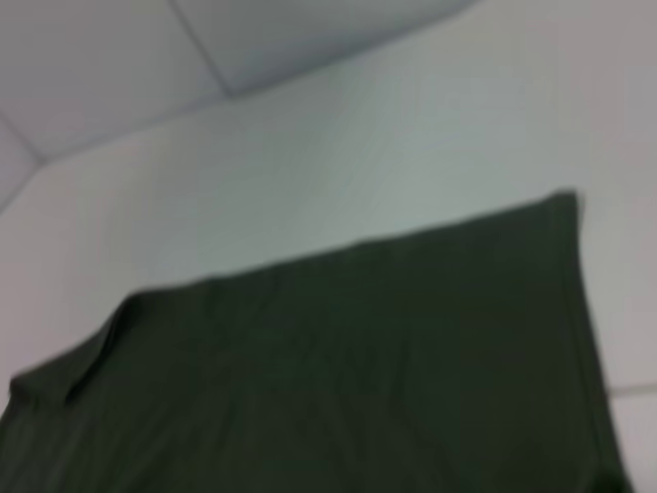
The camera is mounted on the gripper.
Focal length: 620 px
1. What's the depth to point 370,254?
About 51.6 centimetres from the camera.
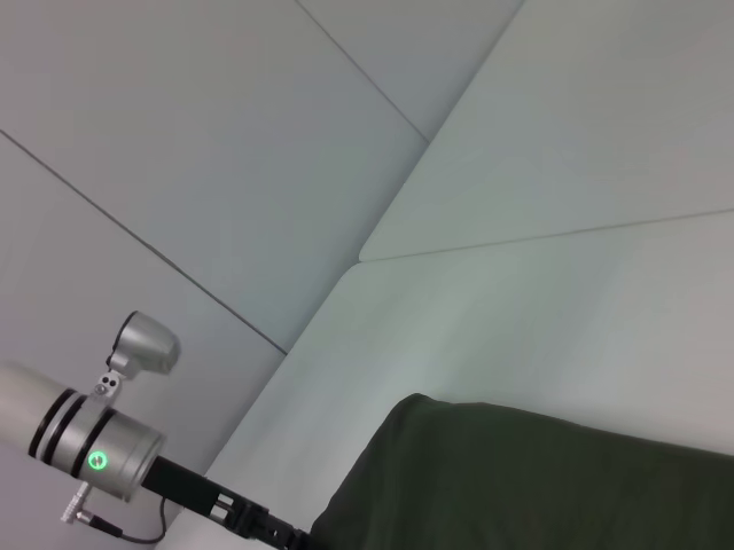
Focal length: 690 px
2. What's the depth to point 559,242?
About 61.0 centimetres from the camera.
